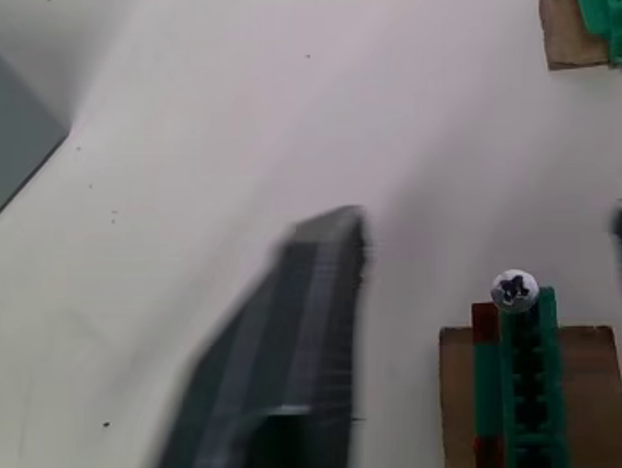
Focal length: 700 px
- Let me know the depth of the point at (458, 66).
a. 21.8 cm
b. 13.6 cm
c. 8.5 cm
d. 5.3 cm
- b. 13.6 cm
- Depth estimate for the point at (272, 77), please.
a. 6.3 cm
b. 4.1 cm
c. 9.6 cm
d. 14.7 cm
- d. 14.7 cm
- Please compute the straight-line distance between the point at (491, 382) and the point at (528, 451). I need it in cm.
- 1.1 cm
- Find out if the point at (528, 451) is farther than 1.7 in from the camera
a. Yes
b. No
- a. Yes
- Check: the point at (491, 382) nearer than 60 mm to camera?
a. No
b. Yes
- a. No
